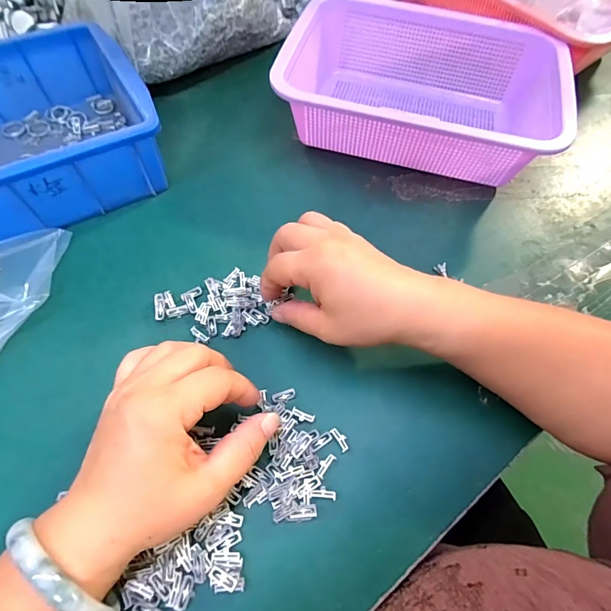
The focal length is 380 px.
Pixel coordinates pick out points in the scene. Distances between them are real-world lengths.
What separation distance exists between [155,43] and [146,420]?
39.6 cm

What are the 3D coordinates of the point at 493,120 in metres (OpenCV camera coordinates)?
(0.209, -0.205, 0.419)

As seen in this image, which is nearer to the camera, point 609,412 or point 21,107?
point 609,412

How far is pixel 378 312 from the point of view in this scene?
225mm

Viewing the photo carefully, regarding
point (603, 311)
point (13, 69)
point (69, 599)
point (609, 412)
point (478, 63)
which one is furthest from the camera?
point (478, 63)

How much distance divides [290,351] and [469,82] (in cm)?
37.6

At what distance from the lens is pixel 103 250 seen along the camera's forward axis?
1.076 ft

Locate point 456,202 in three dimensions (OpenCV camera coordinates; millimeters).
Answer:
(147, -100, 367)

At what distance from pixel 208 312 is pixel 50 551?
0.553 feet

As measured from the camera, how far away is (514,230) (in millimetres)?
353

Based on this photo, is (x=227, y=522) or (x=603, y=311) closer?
(x=227, y=522)

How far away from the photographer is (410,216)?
359 mm

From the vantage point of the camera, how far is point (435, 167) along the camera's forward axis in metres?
0.375

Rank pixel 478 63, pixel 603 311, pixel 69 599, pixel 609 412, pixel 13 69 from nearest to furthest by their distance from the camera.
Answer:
1. pixel 69 599
2. pixel 609 412
3. pixel 603 311
4. pixel 13 69
5. pixel 478 63

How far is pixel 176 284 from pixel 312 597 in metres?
0.235

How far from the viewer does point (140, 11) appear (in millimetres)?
398

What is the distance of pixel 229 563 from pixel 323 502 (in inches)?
2.52

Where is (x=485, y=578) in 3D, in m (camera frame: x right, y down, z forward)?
(0.095, 0.145, 0.198)

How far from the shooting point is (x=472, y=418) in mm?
269

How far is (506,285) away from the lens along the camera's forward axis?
320 mm

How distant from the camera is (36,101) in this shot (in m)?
0.389

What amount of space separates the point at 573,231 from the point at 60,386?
0.451 meters
